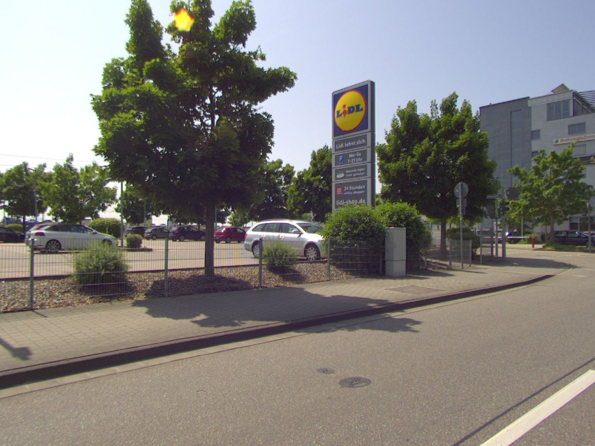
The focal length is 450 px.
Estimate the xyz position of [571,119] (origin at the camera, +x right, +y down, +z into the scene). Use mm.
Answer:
(36065, -13213, 63787)

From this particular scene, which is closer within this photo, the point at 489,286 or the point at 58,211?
the point at 489,286

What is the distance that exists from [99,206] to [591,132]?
61556 millimetres

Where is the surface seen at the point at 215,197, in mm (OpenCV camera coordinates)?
(-1766, -538, 9484)

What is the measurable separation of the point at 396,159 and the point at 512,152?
5059cm

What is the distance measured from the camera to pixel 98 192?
30057 mm

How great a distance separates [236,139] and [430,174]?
1597 centimetres

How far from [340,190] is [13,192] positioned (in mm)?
33350

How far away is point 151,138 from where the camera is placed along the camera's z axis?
854 cm

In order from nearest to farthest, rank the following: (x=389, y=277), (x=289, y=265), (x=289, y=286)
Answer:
(x=289, y=286), (x=289, y=265), (x=389, y=277)

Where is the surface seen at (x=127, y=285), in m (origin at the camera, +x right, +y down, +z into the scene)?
(-3.46, 1.22, 8.73)

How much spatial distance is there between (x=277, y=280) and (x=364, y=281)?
2.43m

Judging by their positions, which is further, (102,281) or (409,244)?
(409,244)

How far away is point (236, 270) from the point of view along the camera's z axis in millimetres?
11154

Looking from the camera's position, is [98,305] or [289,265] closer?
[98,305]

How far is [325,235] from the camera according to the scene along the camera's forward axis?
14525mm

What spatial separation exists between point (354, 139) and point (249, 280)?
1104 centimetres

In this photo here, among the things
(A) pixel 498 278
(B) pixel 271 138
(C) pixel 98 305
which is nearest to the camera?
(C) pixel 98 305

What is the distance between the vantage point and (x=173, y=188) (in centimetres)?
892

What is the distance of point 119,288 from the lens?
8564 millimetres

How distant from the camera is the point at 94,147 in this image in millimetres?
8856

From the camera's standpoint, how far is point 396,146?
25.0 m

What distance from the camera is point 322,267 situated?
13.2m
